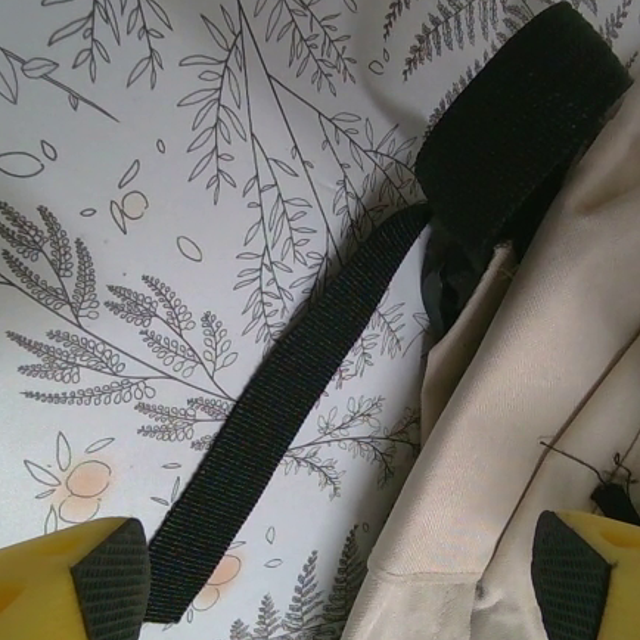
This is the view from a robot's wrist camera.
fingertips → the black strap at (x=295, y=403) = 0.078 m
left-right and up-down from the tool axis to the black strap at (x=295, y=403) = left by 0.012 m, then down by 0.022 m
